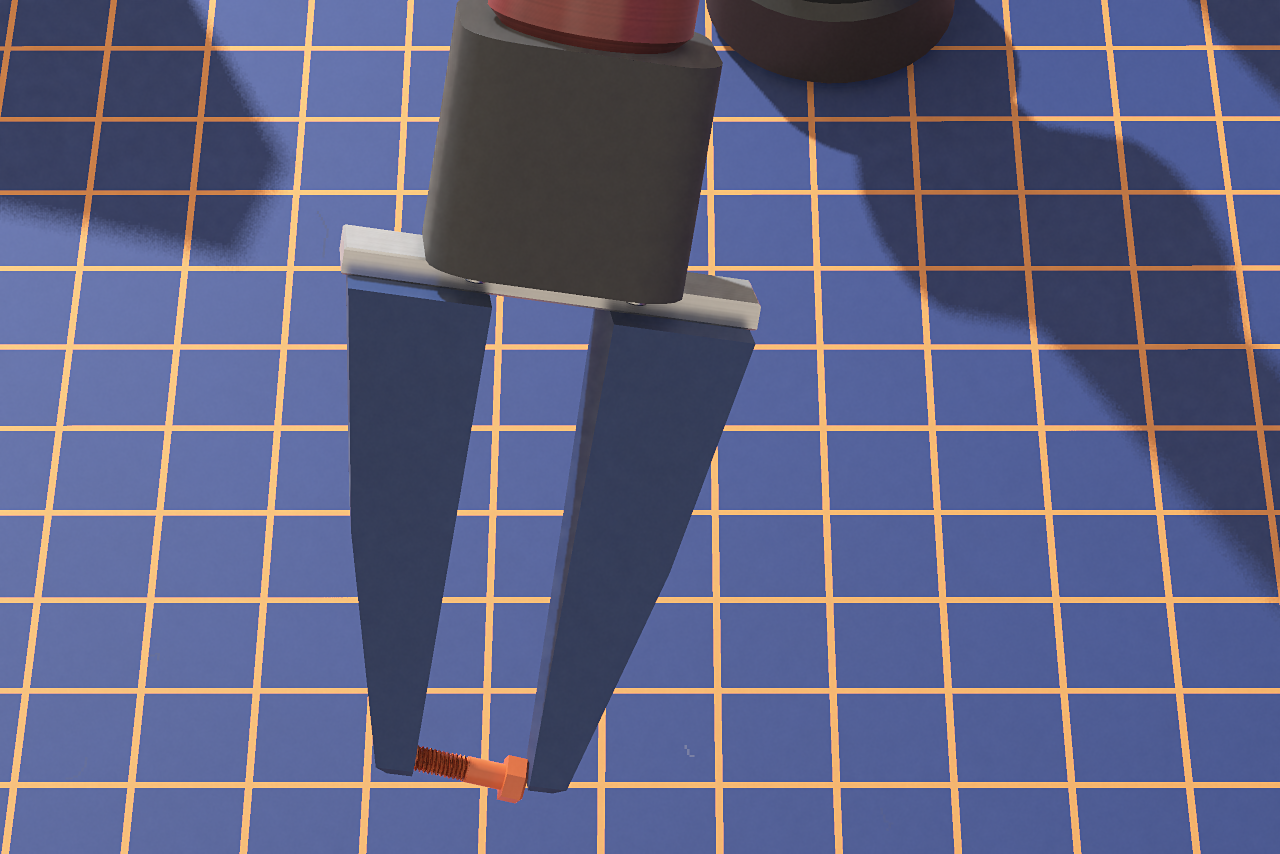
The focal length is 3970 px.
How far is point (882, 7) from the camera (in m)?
1.259
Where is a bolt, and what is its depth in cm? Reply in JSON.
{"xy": [477, 771], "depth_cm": 87.7}
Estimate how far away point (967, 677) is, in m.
1.127
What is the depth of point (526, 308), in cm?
122.0
